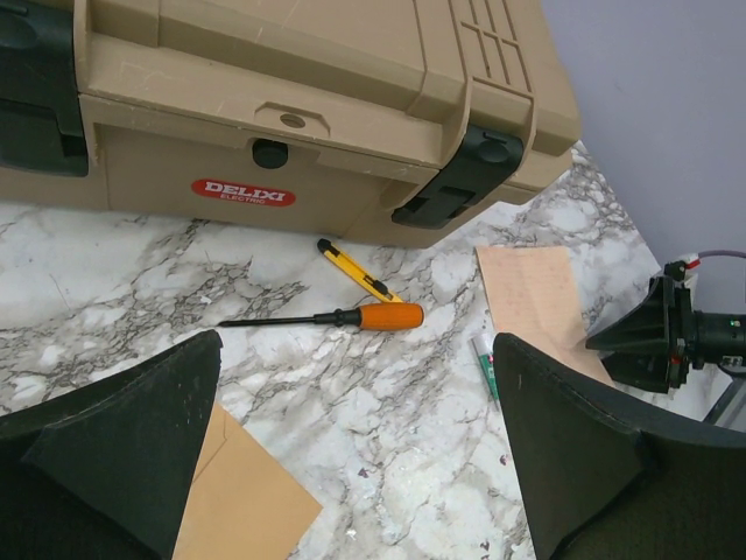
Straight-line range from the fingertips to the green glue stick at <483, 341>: 37.1 cm.
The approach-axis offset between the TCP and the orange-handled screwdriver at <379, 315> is 16.9 cm.
